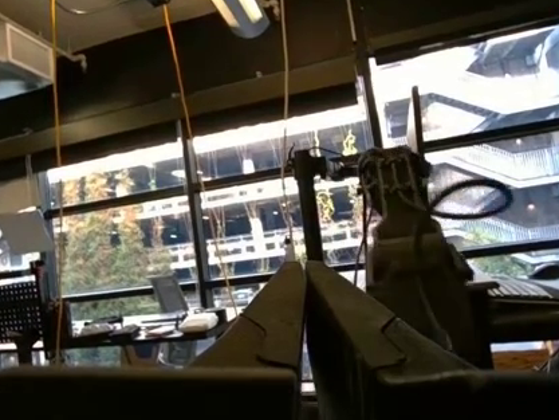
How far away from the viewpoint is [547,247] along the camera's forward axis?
3020 mm

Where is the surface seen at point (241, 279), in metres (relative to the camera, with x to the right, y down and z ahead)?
(-0.288, 0.521, 3.240)

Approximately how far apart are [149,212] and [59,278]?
90.8cm

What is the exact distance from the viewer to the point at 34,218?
3248mm

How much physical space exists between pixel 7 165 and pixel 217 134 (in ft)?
6.000

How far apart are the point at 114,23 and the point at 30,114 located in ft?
3.445

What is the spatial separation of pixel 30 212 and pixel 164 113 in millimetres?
1315

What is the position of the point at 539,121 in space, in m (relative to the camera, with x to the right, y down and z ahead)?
(1.757, -0.601, 3.040)

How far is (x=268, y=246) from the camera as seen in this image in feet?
10.559

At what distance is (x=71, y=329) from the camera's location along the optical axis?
220.8cm

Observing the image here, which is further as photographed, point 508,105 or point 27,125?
point 27,125

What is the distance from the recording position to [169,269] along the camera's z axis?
10.766ft

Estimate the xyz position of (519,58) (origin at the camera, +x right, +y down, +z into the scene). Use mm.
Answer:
(1632, -1036, 3051)

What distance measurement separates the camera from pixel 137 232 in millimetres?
3310

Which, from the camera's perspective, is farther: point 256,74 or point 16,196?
point 16,196

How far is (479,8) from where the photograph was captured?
2947 millimetres

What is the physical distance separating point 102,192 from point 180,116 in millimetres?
881

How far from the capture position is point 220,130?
3.232 m

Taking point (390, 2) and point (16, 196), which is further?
point (16, 196)

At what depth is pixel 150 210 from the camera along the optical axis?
329.9 centimetres

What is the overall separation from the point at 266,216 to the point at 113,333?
1.391m
